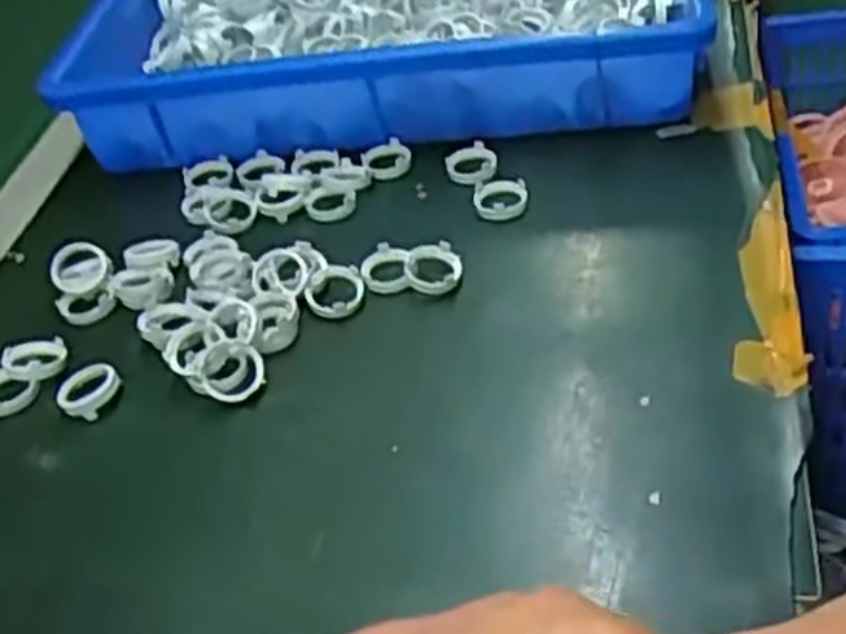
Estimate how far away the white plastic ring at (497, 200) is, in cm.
52.7
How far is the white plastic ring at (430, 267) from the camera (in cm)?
49.1
